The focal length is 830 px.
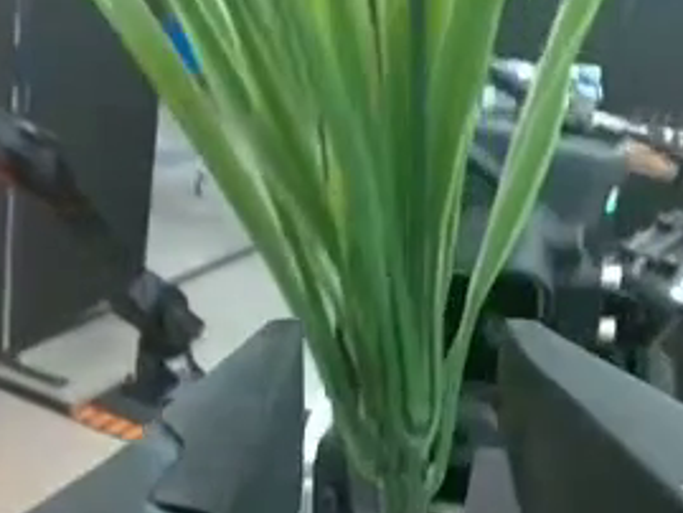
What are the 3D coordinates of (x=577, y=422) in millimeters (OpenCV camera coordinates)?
(23, 16, 81)

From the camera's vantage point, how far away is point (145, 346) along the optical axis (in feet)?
3.187

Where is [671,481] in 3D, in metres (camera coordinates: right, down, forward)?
(0.026, 0.018, 0.067)

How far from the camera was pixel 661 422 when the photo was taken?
0.253 ft

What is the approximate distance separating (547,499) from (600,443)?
16mm

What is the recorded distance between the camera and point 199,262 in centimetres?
388.1

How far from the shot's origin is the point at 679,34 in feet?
14.485

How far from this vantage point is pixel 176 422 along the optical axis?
7.5 cm

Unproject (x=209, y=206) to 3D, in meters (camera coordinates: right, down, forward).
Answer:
(-0.767, -0.290, 4.745)

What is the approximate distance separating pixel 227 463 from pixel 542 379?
0.039 meters

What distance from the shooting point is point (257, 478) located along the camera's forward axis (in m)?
0.071

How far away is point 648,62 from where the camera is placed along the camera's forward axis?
448.5cm

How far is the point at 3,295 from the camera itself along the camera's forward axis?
2712mm

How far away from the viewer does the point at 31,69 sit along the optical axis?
252.5cm
